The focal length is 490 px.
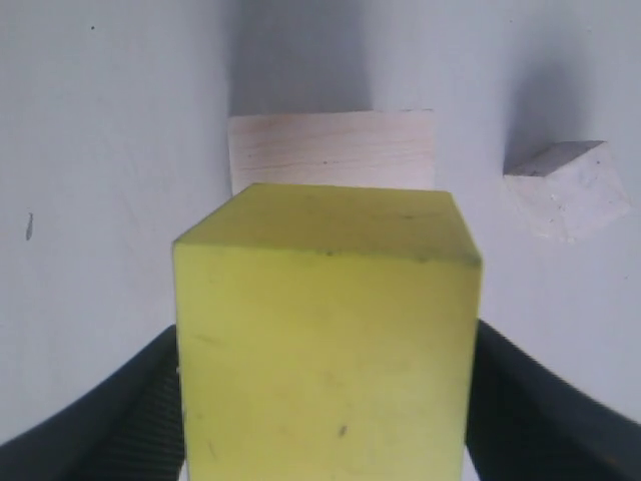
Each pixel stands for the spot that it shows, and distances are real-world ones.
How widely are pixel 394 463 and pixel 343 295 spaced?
4.0 cm

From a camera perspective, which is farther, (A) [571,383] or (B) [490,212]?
(A) [571,383]

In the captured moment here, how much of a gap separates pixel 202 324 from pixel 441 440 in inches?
2.11

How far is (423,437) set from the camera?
101 millimetres

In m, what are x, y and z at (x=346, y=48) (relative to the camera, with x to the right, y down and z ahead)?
(0.015, -0.092, 0.265)

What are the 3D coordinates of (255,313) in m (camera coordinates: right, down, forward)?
(-0.012, 0.018, 0.097)

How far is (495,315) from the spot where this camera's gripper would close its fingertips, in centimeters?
20.8

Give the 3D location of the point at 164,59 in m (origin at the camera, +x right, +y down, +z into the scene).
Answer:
(-0.078, -0.081, 0.250)

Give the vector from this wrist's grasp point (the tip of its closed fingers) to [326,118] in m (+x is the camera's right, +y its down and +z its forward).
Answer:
(0.001, -0.073, 0.068)

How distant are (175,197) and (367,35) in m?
0.134

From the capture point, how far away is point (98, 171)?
251 mm

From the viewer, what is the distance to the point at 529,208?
0.915ft

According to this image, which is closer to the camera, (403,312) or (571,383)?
(403,312)

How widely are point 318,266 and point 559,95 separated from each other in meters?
0.255

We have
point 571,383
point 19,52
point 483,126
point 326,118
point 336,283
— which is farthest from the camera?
point 571,383

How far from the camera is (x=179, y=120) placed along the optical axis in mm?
255

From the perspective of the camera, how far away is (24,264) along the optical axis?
250mm

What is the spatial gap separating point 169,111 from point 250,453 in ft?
0.628

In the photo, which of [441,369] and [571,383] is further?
[571,383]

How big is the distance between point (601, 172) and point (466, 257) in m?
0.205

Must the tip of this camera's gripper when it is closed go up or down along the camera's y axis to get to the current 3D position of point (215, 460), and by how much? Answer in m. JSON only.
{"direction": "down", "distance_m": 0.018}

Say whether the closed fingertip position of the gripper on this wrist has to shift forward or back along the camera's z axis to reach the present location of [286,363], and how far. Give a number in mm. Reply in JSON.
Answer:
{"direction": "back", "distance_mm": 20}

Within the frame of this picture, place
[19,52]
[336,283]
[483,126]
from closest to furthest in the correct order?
[336,283] → [19,52] → [483,126]

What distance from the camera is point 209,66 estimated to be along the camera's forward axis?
10.01 inches

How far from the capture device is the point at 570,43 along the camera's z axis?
288mm

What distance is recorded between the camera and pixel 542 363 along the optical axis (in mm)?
308

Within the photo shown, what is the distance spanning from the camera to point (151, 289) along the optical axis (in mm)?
262
